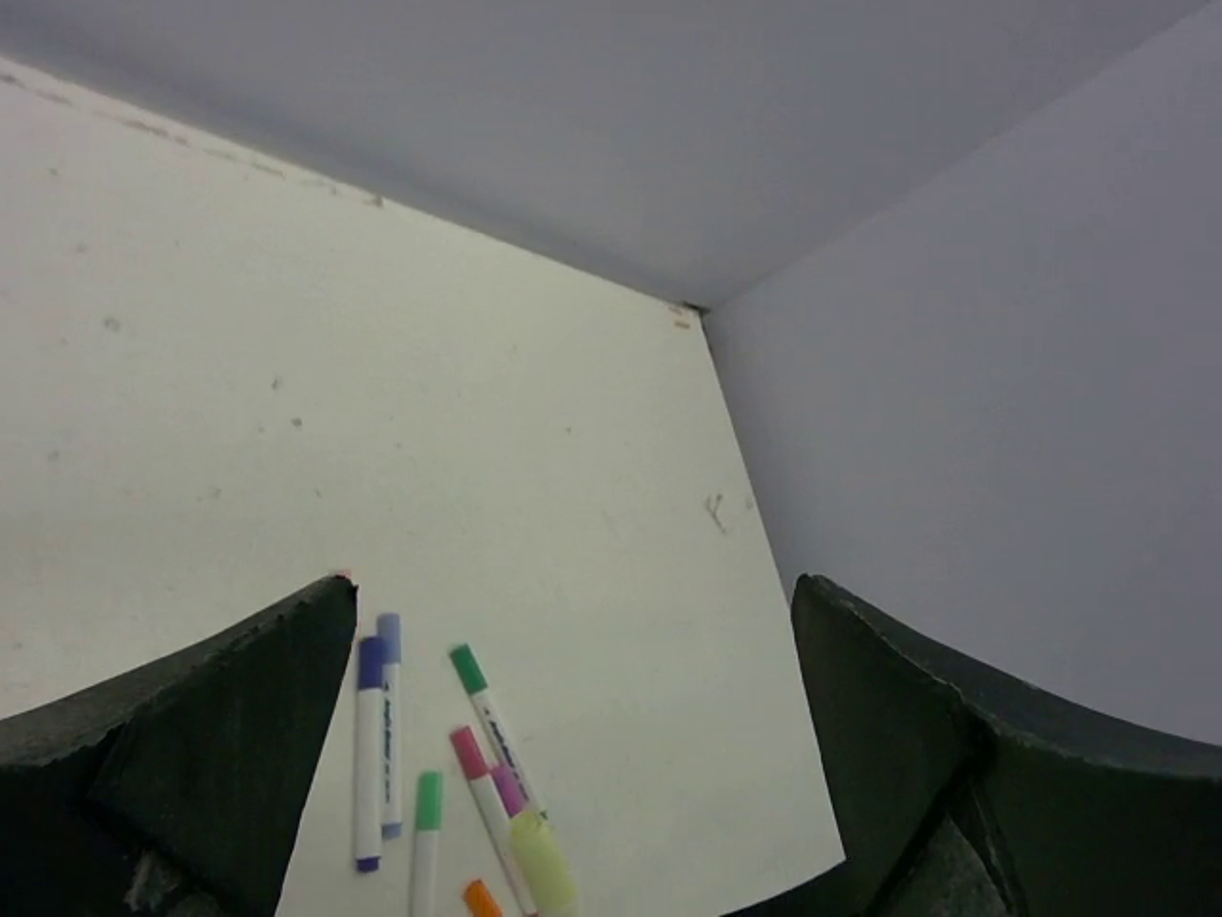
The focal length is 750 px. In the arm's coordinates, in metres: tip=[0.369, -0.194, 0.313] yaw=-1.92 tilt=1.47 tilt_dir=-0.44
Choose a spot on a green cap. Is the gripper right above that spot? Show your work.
Green cap: at (430, 782)
Going straight down, the gripper lands at: (123, 790)
Error right in the image ~ 0.154 m
Error up in the image ~ 0.024 m
Image right, in the arm's axes = (cos(yaw), sin(yaw)) = (cos(-1.92), sin(-1.92)) = (-0.342, -0.940)
Image up, in the arm's axes = (-sin(yaw), cos(yaw)) = (0.940, -0.342)
Move = error right * image right + error up * image up = 0.154 * (-0.342, -0.940) + 0.024 * (0.940, -0.342) = (-0.030, -0.153) m
Target = tip + move = (0.369, -0.194) + (-0.030, -0.153) = (0.339, -0.347) m
Length of the move = sqrt((-0.030)**2 + (-0.153)**2) = 0.156 m
Lined up (within 0.02 m)? 0.156 >= 0.02, so no
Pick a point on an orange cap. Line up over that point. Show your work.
Orange cap: at (478, 889)
Going straight down, the gripper lands at: (123, 790)
Error right in the image ~ 0.196 m
Error up in the image ~ -0.029 m
Image right, in the arm's axes = (cos(yaw), sin(yaw)) = (cos(-1.92), sin(-1.92)) = (-0.342, -0.940)
Image up, in the arm's axes = (-sin(yaw), cos(yaw)) = (0.940, -0.342)
Move = error right * image right + error up * image up = 0.196 * (-0.342, -0.940) + (-0.029) * (0.940, -0.342) = (-0.094, -0.174) m
Target = tip + move = (0.369, -0.194) + (-0.094, -0.174) = (0.275, -0.368) m
Length of the move = sqrt((-0.094)**2 + (-0.174)**2) = 0.198 m
Lined up before moving (within 0.02 m)? 0.198 >= 0.02, so no
